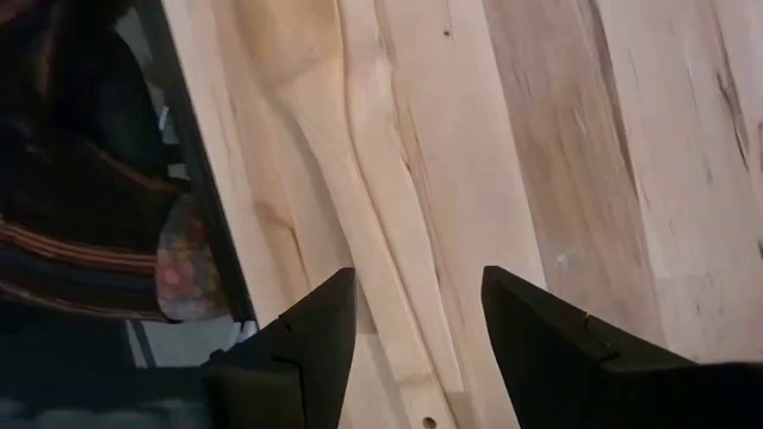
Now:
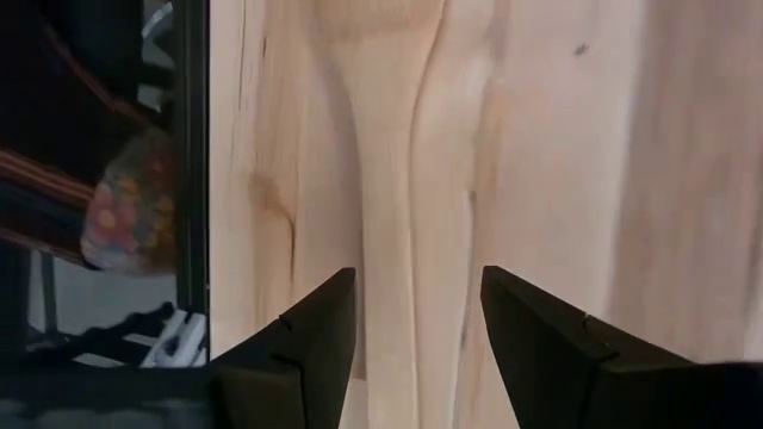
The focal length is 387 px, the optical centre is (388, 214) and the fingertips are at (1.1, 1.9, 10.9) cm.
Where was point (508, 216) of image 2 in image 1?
[438, 172]
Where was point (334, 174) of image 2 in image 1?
[307, 182]
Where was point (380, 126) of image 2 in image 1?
[326, 134]
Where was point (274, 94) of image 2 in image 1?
[250, 139]
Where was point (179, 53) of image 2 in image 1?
[179, 130]
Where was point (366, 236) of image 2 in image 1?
[342, 221]
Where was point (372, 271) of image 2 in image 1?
[356, 245]
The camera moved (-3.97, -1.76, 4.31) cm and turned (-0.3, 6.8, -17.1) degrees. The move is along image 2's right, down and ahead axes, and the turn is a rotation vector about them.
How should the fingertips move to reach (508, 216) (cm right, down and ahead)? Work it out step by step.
Same point in image 1: (438, 172)
Lens distortion: small
With the camera's turn undone = (438, 172) rotated by (0.3, -6.8, 17.1) degrees = (403, 180)
Parallax in x = 403 - 508 = -105 px
Pixels from centre = 403 - 388 = 15 px
Depth = (focal length × move right - pixels from centre × move ahead) / parallax = (387 × (-3.97) - 15 × 4.31) / (-105) = (-1536.39 - 64.65) / (-105) = -1601.04 / (-105) = 15.2 cm
Right of the camera = (x - centre x) × depth / focal length = (508 - 388) × 15.2 / 387 = 4.7 cm
Down from the camera = (y - centre y) × depth / focal length = (216 - 214) × 15.2 / 387 = 0.1 cm
From the fingertips = (right, down, depth) - fingertips = (4.7, 0.1, 15.2) - (1.1, 1.9, 10.9) = (3.6, -1.8, 4.3) cm
Would closing now pinch that exact spot? no
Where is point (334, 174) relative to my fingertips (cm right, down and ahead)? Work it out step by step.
Same point in image 1: (307, 182)
Lens distortion: small
With the camera's turn undone = (307, 182) rotated by (0.3, -6.8, 17.1) degrees = (272, 149)
Parallax in x = 272 - 334 = -62 px
Pixels from centre = 272 - 388 = -116 px
Depth = (focal length × move right - pixels from centre × move ahead) / parallax = (387 × (-3.97) - (-116) × 4.31) / (-62) = (-1536.39 - (-499.96)) / (-62) = -1036.43 / (-62) = 16.7 cm
Right of the camera = (x - centre x) × depth / focal length = (334 - 388) × 16.7 / 387 = -2.3 cm
Down from the camera = (y - centre y) × depth / focal length = (174 - 214) × 16.7 / 387 = -1.7 cm
From the fingertips = (right, down, depth) - fingertips = (-2.3, -1.7, 16.7) - (1.1, 1.9, 10.9) = (-3.4, -3.6, 5.8) cm
Would closing now pinch that exact spot? no
